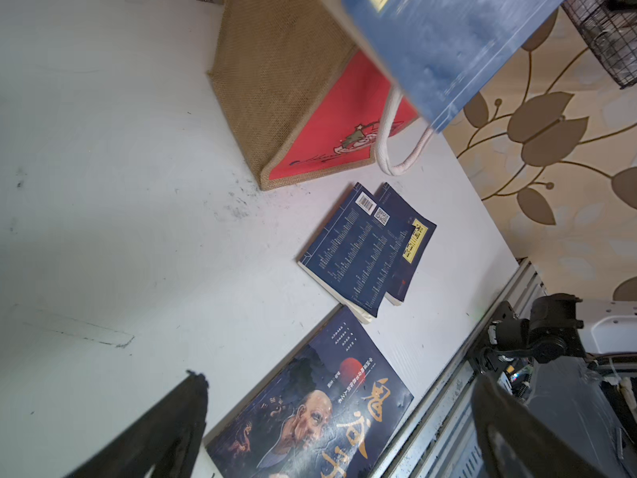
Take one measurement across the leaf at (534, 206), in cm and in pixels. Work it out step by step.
True size ≈ 10.0 cm
Opposite edges: (524, 188), (545, 224)
Size in pixels = √((545 − 524)² + (224 − 188)²) = 42 px
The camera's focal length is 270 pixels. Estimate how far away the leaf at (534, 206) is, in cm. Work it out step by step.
Depth = focal length × true size / size in pixels = 270 × 10.0 / 42 = 64.3 cm
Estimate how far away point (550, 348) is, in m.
0.42
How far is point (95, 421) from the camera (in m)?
0.22
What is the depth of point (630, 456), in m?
0.61
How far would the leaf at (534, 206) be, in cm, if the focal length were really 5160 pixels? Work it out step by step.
Depth = focal length × true size / size in pixels = 5160 × 10.0 / 42 = 1228.6 cm
